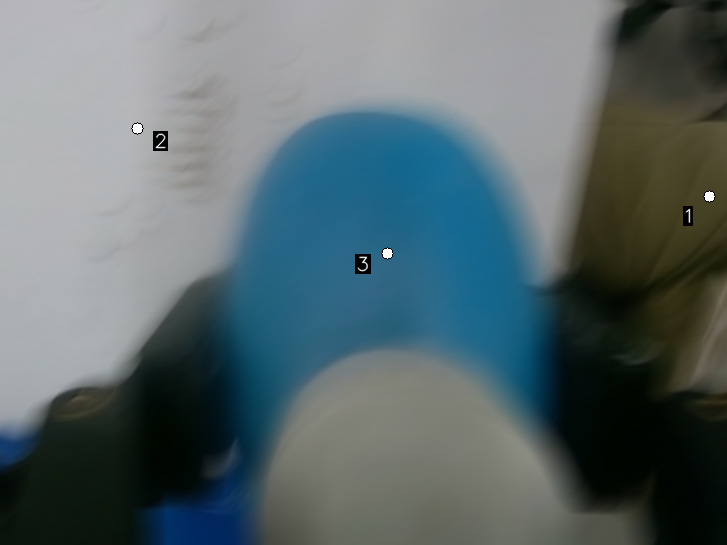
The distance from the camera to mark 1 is 42.5 cm.
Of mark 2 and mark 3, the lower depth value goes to mark 3.
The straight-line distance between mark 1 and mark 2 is 44.5 cm.
